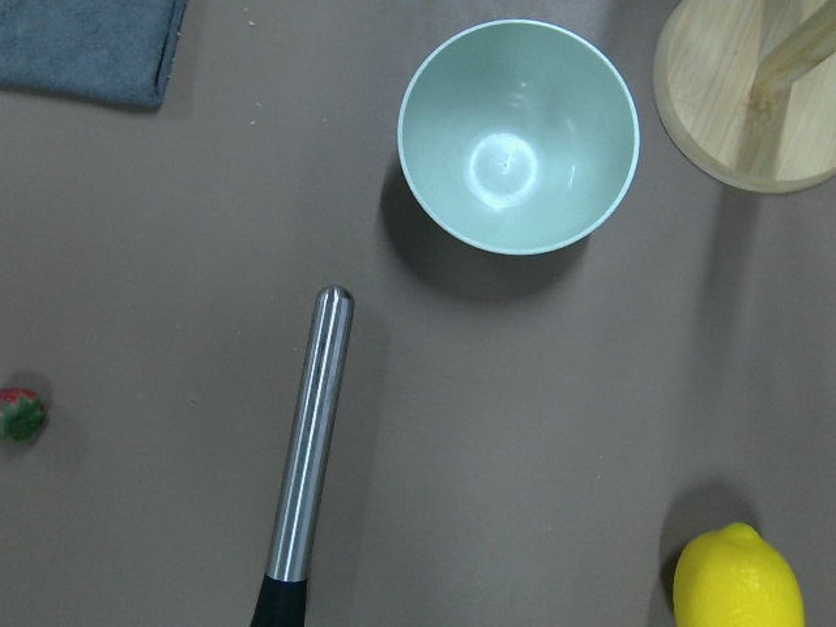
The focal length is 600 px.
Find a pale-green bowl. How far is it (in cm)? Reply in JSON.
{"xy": [517, 120], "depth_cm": 37.8}
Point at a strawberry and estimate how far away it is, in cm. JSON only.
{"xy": [21, 408], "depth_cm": 35.1}
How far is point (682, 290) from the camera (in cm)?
38.2
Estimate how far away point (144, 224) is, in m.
0.385
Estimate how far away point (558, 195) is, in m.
0.370
